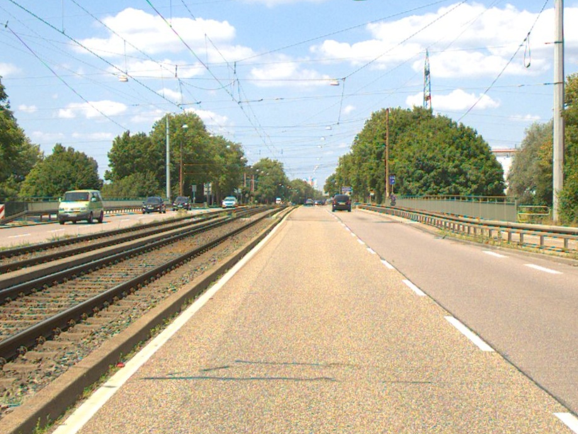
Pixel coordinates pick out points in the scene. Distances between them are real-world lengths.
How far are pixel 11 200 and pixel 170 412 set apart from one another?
63.3 metres

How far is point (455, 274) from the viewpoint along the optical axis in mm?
19967

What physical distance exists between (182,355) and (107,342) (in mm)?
717

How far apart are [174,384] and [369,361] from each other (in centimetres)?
203

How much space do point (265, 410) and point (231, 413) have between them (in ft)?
0.79

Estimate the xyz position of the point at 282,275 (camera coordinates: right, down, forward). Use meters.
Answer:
(-0.11, 1.05, 19.14)

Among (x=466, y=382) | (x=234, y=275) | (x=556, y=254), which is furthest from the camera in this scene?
(x=556, y=254)

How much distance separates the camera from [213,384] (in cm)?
810

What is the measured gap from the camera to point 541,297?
1561 cm

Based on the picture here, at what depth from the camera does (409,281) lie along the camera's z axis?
18.2m

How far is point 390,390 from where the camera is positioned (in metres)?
7.87

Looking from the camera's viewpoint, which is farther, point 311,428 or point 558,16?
point 558,16

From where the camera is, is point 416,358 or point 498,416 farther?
point 416,358

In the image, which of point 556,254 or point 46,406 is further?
point 556,254

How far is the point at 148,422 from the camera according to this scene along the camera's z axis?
22.2 ft

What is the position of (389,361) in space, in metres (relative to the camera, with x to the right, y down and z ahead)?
(0.92, 1.26, 9.29)

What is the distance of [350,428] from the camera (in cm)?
674

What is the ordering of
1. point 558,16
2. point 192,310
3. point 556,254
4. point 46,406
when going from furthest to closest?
point 558,16 > point 556,254 > point 192,310 > point 46,406

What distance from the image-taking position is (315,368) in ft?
29.4

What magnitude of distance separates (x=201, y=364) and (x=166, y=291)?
19.4 feet

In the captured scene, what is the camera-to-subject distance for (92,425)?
6.71 meters

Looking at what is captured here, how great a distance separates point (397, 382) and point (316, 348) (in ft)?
6.43

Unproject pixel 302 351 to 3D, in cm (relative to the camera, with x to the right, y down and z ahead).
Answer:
(13, 124, 981)
